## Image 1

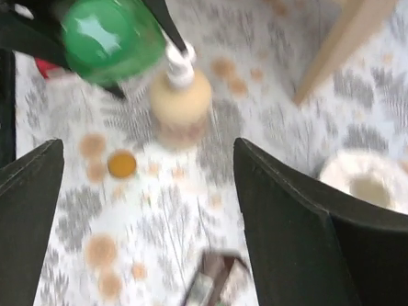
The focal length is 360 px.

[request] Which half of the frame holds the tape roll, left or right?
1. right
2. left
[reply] 1.
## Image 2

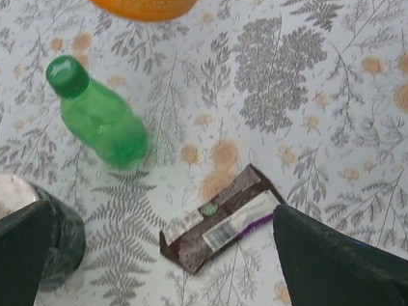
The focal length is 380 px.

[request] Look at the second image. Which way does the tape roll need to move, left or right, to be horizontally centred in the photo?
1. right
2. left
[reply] 1.
